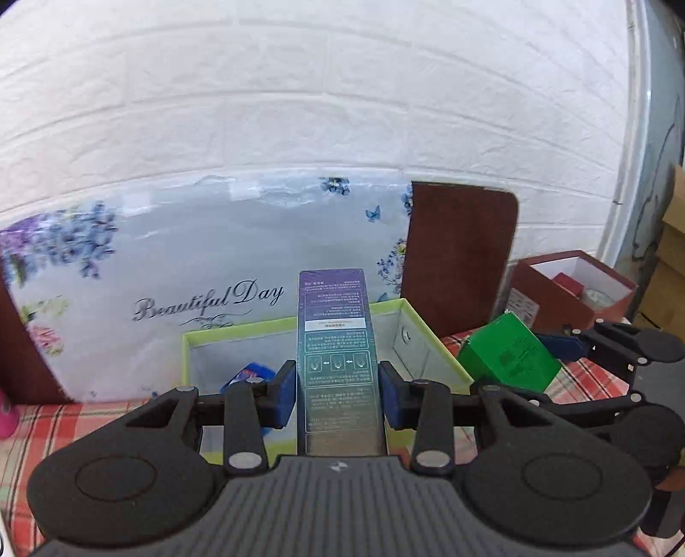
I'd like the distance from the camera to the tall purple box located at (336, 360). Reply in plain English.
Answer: Seen from the camera, the tall purple box located at (336, 360) lies at a depth of 5.4 inches.
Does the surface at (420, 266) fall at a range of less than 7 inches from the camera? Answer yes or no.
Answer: no
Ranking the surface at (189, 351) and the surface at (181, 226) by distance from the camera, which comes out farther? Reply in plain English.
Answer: In terms of distance to the camera, between the surface at (189, 351) and the surface at (181, 226) the larger belongs to the surface at (189, 351).
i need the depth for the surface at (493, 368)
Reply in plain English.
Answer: From the viewpoint of this photo, the surface at (493, 368) is 6.9 inches away.
